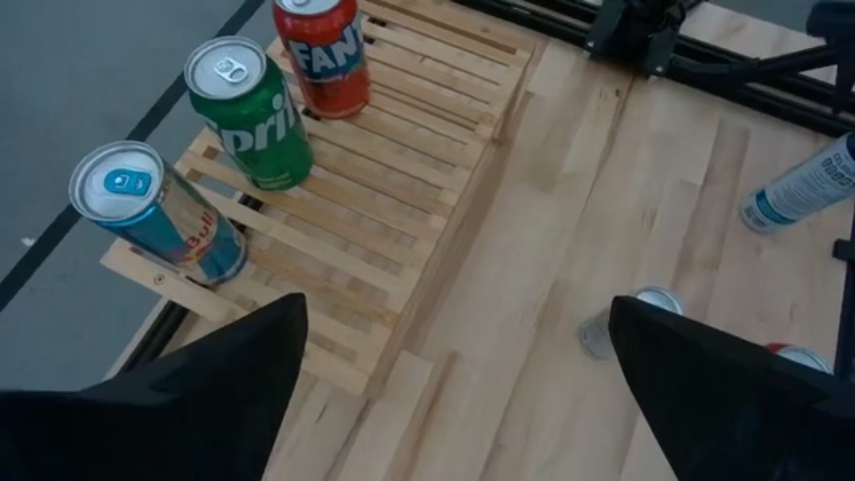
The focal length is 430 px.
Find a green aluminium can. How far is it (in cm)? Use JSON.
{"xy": [242, 102], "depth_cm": 28.4}
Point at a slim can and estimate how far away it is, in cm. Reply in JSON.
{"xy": [131, 194], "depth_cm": 24.1}
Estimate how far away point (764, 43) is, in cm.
68.7
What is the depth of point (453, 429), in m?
0.477
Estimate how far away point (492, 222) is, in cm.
56.8
